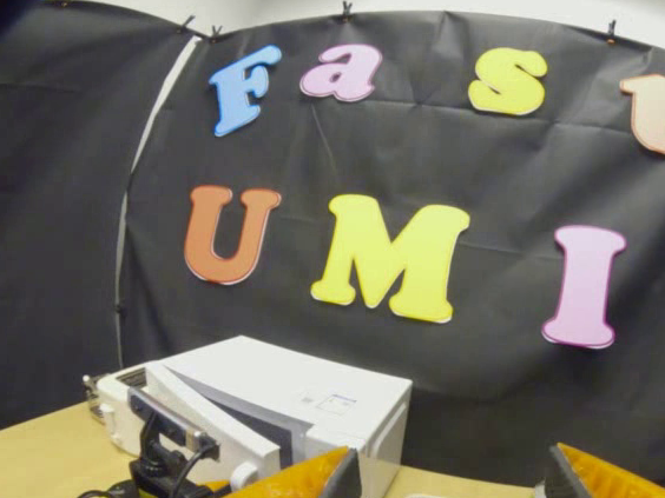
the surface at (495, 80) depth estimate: 0.844 meters
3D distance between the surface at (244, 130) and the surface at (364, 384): 0.898 meters
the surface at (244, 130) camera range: 1.111 meters
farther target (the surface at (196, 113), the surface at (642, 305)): the surface at (196, 113)
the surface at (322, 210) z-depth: 0.988 meters
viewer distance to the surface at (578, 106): 0.745 meters
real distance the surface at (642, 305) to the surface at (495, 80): 0.745 meters
